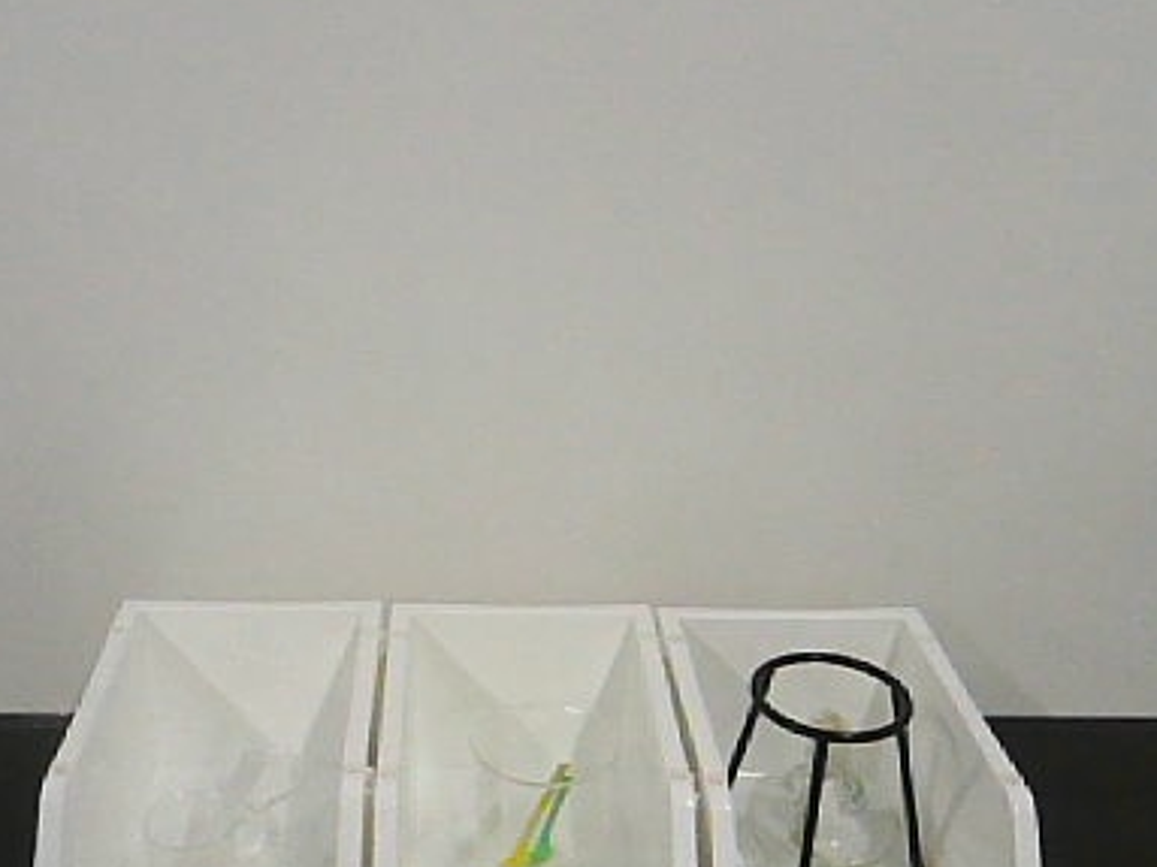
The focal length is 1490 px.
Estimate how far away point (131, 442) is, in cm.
89.6
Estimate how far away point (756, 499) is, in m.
0.909
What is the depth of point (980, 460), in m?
0.906
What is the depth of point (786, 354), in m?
0.874
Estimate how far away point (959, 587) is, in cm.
94.2
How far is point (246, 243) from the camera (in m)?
0.850
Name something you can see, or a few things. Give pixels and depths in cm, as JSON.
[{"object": "yellow green stirrers", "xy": [536, 847], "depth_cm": 80.7}, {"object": "black wire tripod stand", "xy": [904, 690], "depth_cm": 84.1}, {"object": "beaker in middle bin", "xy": [527, 768], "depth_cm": 89.4}, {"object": "glass flask in right bin", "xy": [847, 865], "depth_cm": 81.3}, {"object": "glassware in left bin", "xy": [194, 853], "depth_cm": 82.4}]
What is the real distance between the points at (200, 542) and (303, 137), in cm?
25.7
